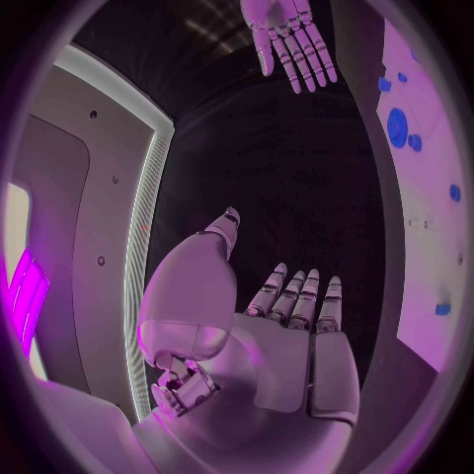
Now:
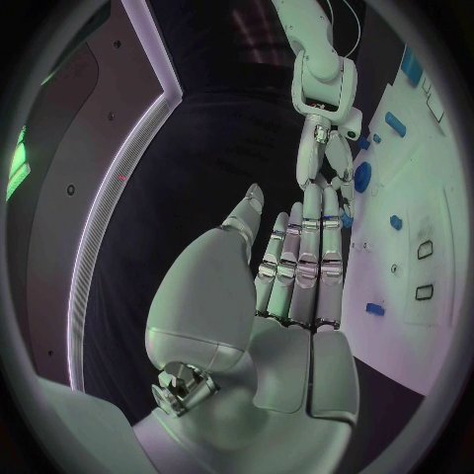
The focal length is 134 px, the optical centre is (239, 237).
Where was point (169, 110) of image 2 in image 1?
[166, 144]
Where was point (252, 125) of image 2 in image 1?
[249, 117]
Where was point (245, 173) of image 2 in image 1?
[259, 170]
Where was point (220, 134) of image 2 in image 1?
[222, 142]
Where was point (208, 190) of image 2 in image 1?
[228, 204]
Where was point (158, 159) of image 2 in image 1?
[172, 195]
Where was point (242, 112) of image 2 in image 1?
[235, 108]
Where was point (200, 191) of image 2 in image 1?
[221, 209]
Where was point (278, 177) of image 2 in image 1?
[295, 157]
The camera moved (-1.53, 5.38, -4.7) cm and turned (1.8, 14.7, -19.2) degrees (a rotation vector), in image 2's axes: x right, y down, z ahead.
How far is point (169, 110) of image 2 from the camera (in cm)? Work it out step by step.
In image 1: (166, 144)
Lens distortion: too large to triangulate
Depth ≈ 109.4 cm
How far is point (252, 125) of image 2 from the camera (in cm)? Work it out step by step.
In image 1: (249, 117)
Lens distortion: too large to triangulate
Depth ≈ 80.0 cm
